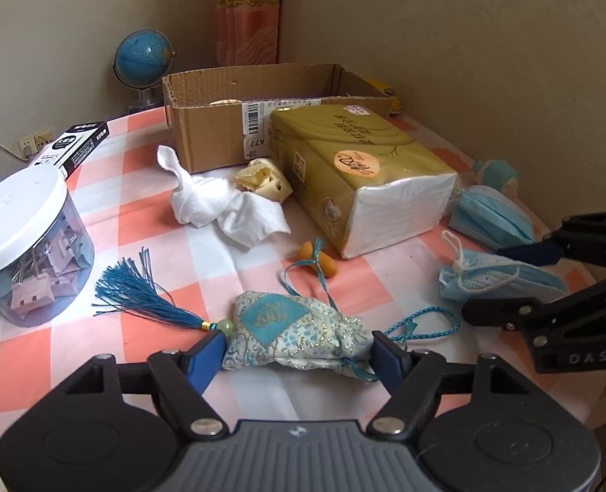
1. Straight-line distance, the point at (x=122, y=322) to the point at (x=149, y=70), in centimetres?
roughly 98.1cm
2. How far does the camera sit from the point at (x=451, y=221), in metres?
roughly 0.245m
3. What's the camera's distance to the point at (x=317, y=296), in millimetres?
roughly 188mm
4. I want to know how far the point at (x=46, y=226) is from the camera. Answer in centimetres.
roughly 13.4cm
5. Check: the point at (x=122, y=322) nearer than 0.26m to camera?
yes
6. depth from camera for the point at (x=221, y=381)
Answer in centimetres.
roughly 14.3cm
